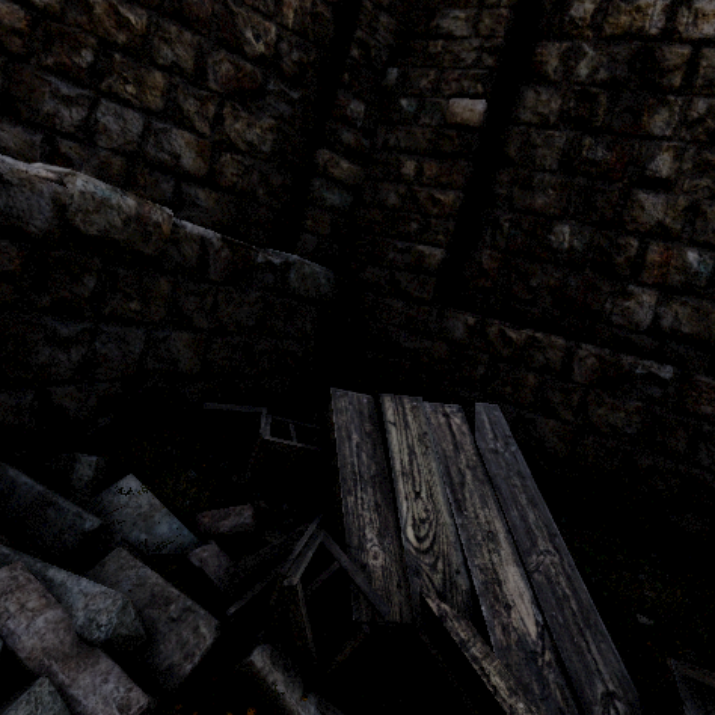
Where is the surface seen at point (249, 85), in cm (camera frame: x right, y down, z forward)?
(-115, -298, 534)

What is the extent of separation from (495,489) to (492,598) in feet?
2.58

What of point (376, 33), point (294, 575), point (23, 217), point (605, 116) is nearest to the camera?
point (294, 575)

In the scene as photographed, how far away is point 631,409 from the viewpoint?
446 centimetres

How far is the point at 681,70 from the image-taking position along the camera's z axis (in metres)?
4.51

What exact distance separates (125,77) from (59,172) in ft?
8.68

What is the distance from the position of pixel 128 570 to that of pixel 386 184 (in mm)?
4744

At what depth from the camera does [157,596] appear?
2.29m

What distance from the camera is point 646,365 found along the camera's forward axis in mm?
4419

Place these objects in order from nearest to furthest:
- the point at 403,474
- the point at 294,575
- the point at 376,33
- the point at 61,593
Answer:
the point at 61,593
the point at 294,575
the point at 403,474
the point at 376,33

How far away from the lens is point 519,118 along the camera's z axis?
5242mm

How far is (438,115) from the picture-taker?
5.40 metres

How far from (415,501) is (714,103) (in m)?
4.73

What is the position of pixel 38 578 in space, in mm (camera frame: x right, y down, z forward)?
(-1231, 863, 1998)

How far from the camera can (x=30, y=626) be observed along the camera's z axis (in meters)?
1.77

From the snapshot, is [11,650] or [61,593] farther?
[61,593]

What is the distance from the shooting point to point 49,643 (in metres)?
1.75

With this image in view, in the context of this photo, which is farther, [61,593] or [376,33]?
[376,33]

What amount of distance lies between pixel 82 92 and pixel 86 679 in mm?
5038

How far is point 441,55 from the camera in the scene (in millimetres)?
5396

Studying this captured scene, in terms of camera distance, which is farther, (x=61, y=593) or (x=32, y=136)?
(x=32, y=136)

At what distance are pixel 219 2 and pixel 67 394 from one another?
431cm

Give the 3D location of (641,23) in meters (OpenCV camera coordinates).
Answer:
(2.93, -3.41, 4.67)
